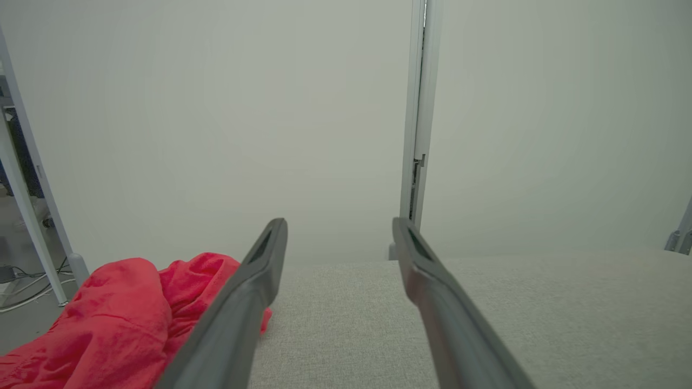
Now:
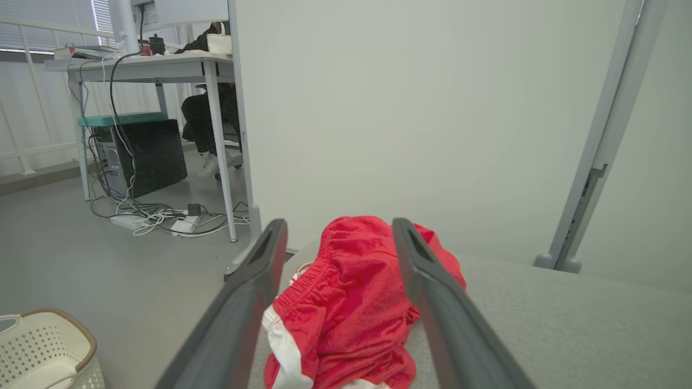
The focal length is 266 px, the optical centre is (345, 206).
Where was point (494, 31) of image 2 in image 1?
[305, 37]
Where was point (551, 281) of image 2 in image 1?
[375, 276]
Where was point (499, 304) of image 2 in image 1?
[313, 320]
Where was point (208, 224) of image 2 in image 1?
[28, 290]
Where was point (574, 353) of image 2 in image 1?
[375, 357]
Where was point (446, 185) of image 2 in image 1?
[294, 193]
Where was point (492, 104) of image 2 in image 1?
[318, 109]
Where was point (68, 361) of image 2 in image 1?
out of view
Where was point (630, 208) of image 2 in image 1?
[450, 188]
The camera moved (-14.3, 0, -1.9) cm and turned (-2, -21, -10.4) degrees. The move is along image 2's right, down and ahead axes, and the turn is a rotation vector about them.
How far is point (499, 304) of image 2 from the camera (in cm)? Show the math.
Match in image 1: (313, 320)
Lens distortion: small
With the camera's turn undone = (313, 320) rotated by (2, 21, 10.4) degrees = (392, 311)
Parallax in x = 392 - 499 = -107 px
Pixels from centre = 392 - 345 = 47 px
Depth = (focal length · move right - pixels from centre · move ahead) / parallax = (266 · (-14.3) - 47 · (-1.9)) / (-107) = (-3803.8 - (-89.3)) / (-107) = -3714.5 / (-107) = 34.7 cm
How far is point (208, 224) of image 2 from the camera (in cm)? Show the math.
Match in image 1: (28, 290)
Lens distortion: too large to triangulate
Depth ≈ 142.1 cm
